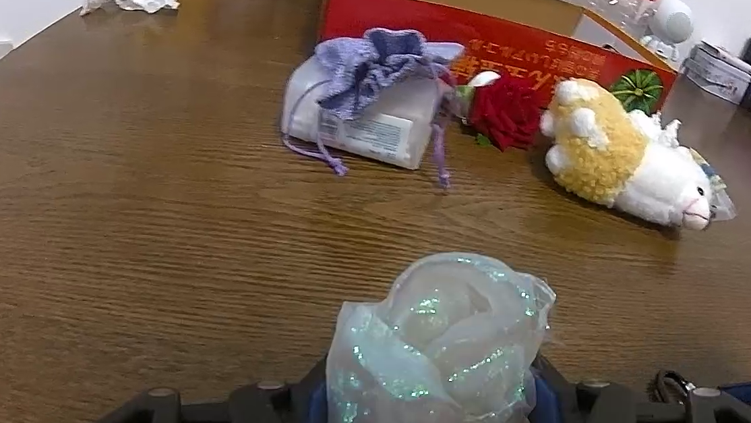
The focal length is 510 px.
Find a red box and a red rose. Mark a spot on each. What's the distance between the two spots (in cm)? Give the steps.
Red box: pixel (453, 19), depth ≈ 37.0 cm
Red rose: pixel (507, 110), depth ≈ 34.3 cm
Offset in the image plane ≈ 9.0 cm
Depth offset = 37.0 - 34.3 = 2.7 cm
Straight-line distance = √(offset in the image plane² + depth offset²) = √(9.0² + 2.7²) = 9.4 cm
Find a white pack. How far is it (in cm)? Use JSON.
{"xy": [372, 131], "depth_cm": 27.5}
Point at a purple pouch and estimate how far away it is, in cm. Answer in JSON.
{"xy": [372, 70], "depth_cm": 23.7}
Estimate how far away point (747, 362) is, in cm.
24.0
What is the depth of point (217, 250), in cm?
21.0
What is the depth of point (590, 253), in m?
0.28
